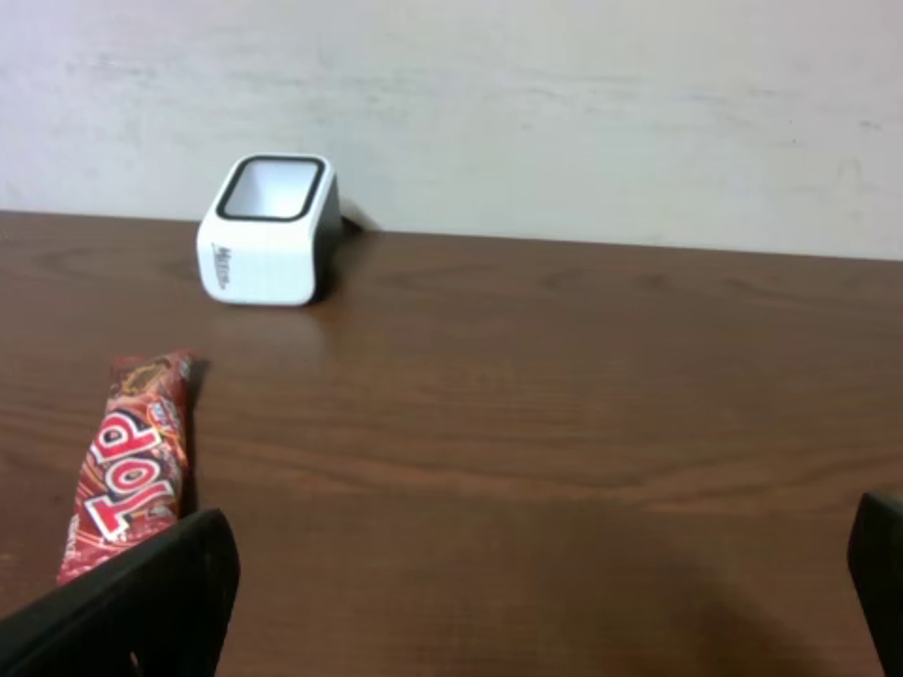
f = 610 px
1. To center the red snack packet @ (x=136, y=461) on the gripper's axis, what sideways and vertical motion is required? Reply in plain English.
To line the gripper up with the red snack packet @ (x=136, y=461) in its own frame, it should move 198 mm left and 112 mm down.
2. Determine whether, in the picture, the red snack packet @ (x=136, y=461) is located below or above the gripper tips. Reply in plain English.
In the picture, the red snack packet @ (x=136, y=461) is above the gripper tips.
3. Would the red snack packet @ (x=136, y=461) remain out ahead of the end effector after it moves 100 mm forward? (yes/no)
yes
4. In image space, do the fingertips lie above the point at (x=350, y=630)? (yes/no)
Yes.
